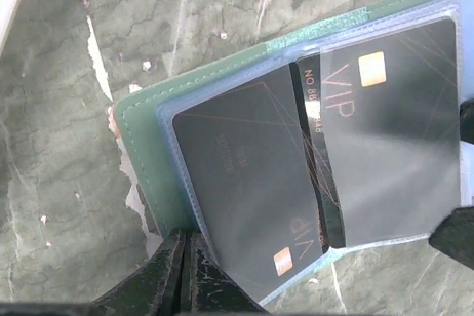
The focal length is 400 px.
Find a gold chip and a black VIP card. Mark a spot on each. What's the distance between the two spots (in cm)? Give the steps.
Gold chip: pixel (370, 64), depth ~ 14.2 cm
Black VIP card: pixel (240, 139), depth ~ 14.2 cm
Gap in the image plane ~ 5.4 cm
Depth gap = 14.2 - 14.2 = 0.0 cm
Distance = sqrt(gap in the image plane**2 + depth gap**2) = sqrt(5.4**2 + 0.0**2) = 5.4 cm
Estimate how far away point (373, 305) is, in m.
0.212
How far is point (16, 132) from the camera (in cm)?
12.2
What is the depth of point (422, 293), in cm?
22.5
